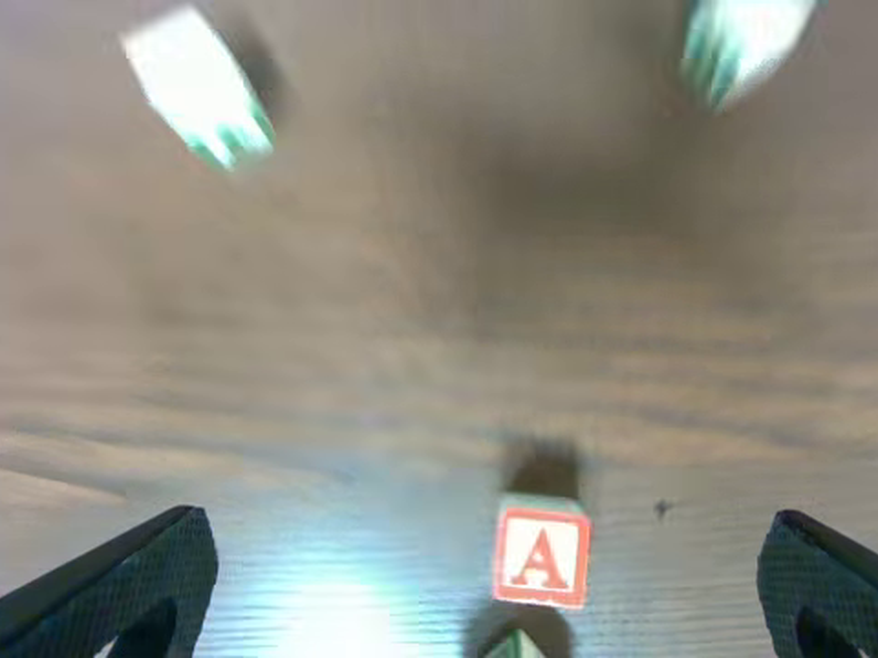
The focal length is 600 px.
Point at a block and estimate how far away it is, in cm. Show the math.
Pixel: (544, 523)
Edge pixels: (497, 548), (588, 554)
Apparent span = √((588 - 497)² + (554 - 548)²) = 91 px
Actual span ≈ 3.1 cm
Depth = focal length × actual span / apparent span = 600 × 3.1 / 91 = 20.4 cm
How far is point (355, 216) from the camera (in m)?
0.244
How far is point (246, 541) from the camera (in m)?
0.231
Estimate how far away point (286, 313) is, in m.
0.240
